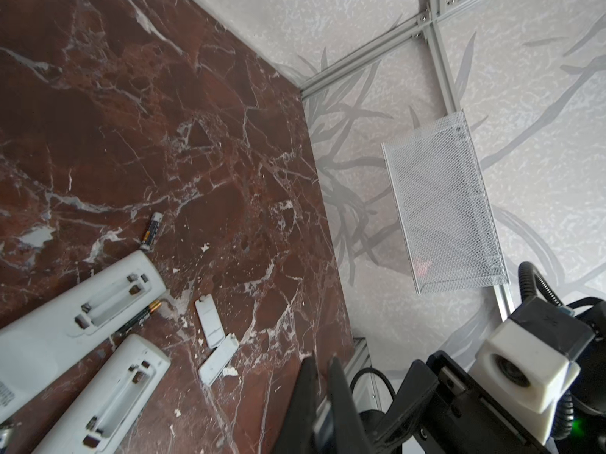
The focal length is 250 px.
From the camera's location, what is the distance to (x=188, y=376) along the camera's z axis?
303 mm

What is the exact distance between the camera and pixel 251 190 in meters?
0.465

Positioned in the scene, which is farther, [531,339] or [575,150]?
[575,150]

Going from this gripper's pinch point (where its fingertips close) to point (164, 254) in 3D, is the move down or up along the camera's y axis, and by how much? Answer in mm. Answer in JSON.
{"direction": "up", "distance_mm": 21}

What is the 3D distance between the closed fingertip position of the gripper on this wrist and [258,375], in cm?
33.9

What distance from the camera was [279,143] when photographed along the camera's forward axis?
0.580 m

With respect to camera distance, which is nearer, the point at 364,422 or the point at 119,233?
the point at 119,233

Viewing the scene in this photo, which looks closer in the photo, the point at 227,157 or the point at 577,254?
the point at 227,157

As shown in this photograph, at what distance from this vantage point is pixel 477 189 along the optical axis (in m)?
0.540

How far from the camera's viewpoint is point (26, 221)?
0.738 ft

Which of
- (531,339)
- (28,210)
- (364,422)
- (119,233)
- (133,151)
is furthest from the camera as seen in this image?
(364,422)

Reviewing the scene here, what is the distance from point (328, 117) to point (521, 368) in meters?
0.758

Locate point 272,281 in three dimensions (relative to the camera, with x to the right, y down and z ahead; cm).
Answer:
(-5.2, 9.0, 46.0)

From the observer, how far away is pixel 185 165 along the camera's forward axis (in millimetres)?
362

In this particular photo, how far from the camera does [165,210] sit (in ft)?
1.065

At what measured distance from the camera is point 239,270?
40.2cm

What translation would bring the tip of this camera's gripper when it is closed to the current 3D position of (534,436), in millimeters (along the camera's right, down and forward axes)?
(132, 67, 49)

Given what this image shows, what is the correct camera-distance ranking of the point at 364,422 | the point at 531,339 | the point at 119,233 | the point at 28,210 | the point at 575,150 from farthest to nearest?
the point at 575,150, the point at 364,422, the point at 119,233, the point at 28,210, the point at 531,339

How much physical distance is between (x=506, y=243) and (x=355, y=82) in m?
0.561

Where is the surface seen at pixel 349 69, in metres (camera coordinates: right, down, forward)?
(0.135, -0.421, 0.716)

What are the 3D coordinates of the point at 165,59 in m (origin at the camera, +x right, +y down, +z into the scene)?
(-0.191, -0.221, 0.373)

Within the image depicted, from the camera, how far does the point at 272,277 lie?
0.463 metres

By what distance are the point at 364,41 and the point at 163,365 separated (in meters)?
0.779

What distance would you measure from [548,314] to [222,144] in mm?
437

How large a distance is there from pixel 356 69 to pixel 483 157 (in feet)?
1.353

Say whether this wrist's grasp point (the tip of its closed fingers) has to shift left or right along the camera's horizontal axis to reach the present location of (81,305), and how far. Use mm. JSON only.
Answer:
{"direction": "left", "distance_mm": 189}

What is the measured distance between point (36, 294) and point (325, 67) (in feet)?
2.476
